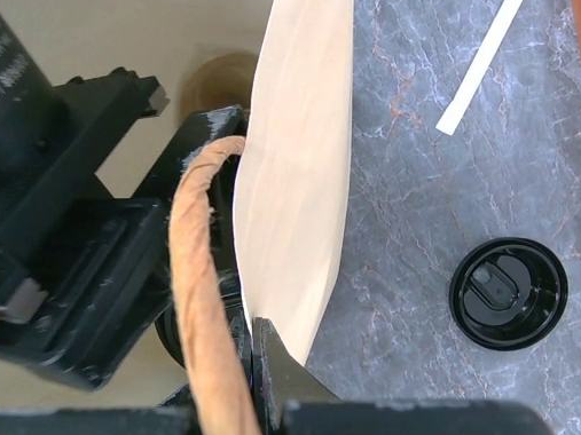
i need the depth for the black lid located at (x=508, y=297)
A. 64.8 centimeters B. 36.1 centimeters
B
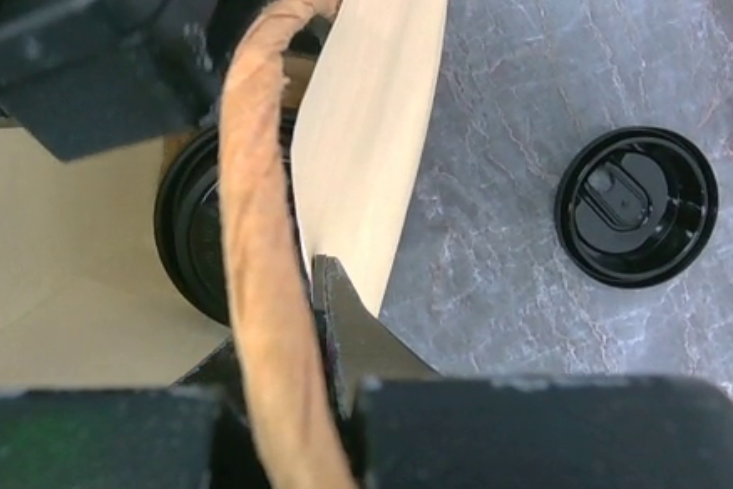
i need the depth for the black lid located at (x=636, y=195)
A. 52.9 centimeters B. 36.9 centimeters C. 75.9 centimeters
B
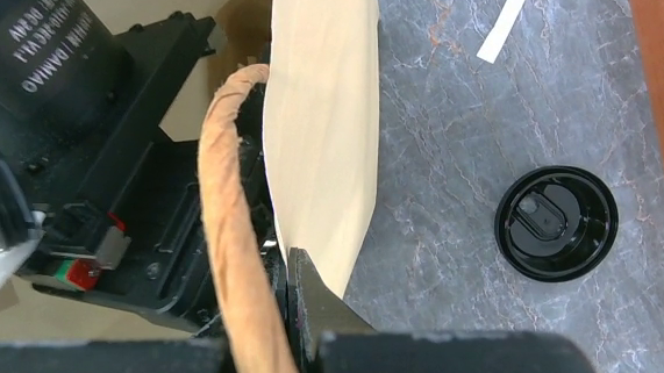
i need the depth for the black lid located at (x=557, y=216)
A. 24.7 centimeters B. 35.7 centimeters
B
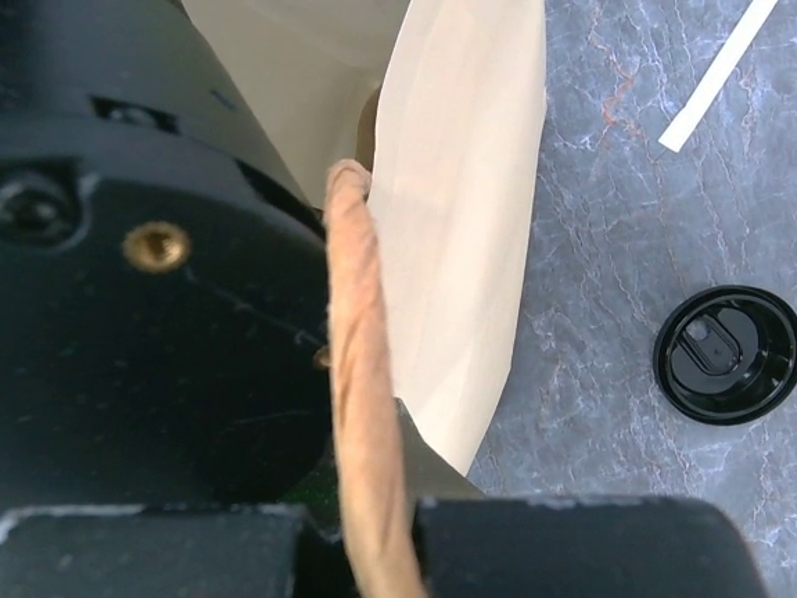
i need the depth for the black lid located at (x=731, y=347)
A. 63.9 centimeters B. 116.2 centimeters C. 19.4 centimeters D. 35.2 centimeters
D
